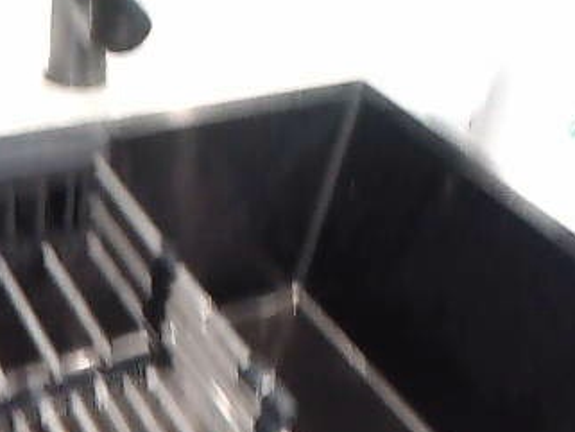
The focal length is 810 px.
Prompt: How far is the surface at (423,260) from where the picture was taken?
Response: ~0.628 meters

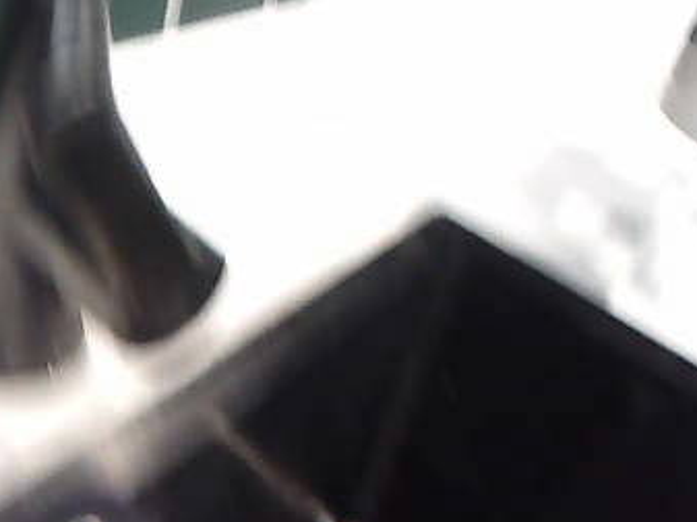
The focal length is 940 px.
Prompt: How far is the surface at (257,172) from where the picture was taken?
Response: ~0.484 meters

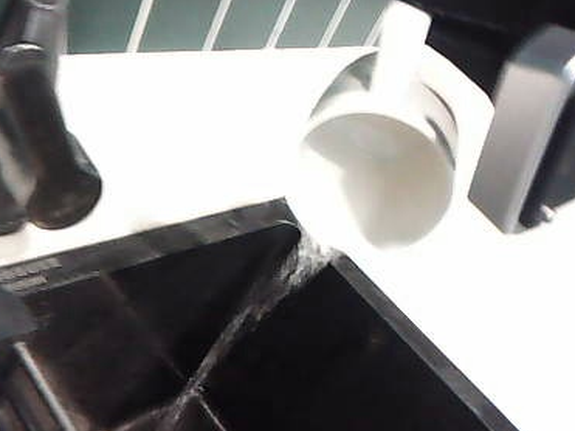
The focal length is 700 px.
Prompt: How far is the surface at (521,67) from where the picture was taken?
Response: ~0.264 meters

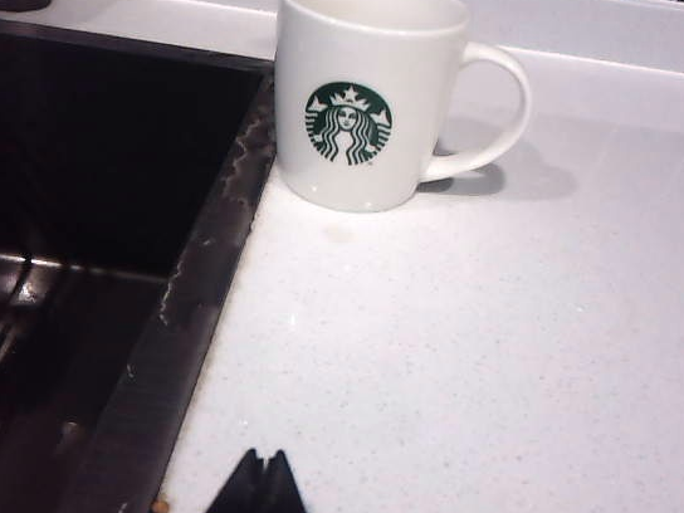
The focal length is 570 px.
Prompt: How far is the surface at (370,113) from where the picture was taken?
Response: ~0.250 meters

